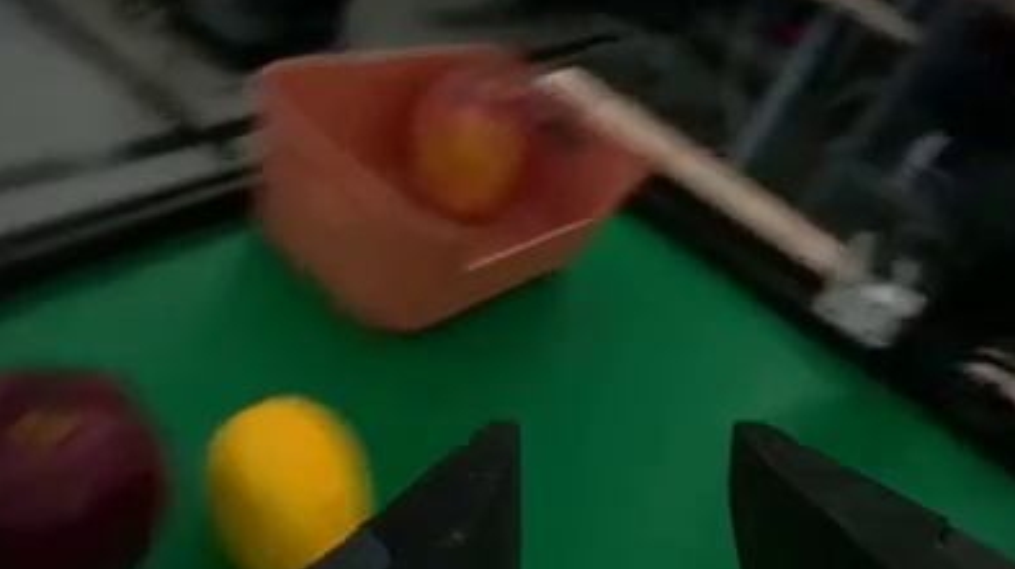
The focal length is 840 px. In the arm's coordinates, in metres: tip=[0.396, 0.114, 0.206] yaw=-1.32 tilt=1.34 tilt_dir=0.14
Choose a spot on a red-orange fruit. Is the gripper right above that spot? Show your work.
Red-orange fruit: pixel (470, 137)
Going straight down, the gripper lands: below the picture
Offset right in the picture ~ -0.010 m
Offset up in the picture ~ 0.384 m
Picture right, in the arm's axes = (cos(yaw), sin(yaw)) = (cos(-1.32), sin(-1.32)) = (0.248, -0.969)
Picture up, in the arm's axes = (-sin(yaw), cos(yaw)) = (0.969, 0.248)
Move = offset right * picture right + offset up * picture up = -0.010 * (0.248, -0.969) + 0.384 * (0.969, 0.248) = (0.370, 0.105) m
Goal = tip + move = (0.396, 0.114) + (0.370, 0.105) = (0.766, 0.219) m
Length of the move = sqrt(0.370**2 + 0.105**2) = 0.385 m
Lined up (within 0.02 m)? 0.385 >= 0.02, so no
